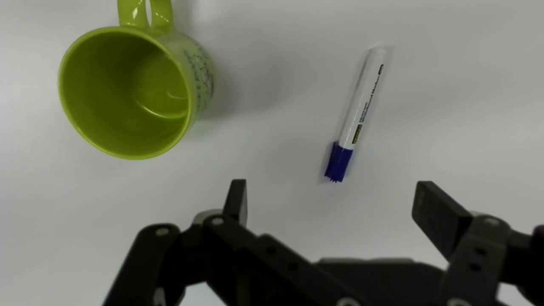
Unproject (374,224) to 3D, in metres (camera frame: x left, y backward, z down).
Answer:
(-0.114, -0.353, 0.079)

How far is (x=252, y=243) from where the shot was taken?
0.313 feet

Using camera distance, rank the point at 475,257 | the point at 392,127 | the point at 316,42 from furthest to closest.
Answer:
the point at 392,127, the point at 316,42, the point at 475,257

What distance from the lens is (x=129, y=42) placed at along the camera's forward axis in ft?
0.80

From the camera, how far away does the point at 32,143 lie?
31.5 cm

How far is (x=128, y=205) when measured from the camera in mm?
342

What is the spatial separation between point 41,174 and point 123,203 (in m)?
0.09

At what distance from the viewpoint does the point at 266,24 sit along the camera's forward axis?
273 millimetres

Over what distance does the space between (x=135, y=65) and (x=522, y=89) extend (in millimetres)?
358

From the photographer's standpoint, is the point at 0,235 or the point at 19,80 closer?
the point at 19,80

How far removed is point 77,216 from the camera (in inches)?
13.68

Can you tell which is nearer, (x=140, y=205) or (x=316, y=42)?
(x=316, y=42)

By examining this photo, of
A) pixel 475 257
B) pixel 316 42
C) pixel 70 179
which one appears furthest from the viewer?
pixel 70 179

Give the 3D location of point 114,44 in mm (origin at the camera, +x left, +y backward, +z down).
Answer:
(114, -223, -78)

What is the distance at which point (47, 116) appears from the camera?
304 mm

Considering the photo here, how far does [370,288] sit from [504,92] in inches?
11.84

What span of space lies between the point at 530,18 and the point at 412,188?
7.18 inches

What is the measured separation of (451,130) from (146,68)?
29.7 centimetres

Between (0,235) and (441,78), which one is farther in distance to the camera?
(0,235)

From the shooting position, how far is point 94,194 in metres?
0.34

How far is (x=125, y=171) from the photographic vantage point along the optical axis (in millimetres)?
326

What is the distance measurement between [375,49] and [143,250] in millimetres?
255

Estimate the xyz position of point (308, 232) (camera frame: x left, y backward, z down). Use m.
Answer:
(-0.040, -0.357, 0.090)
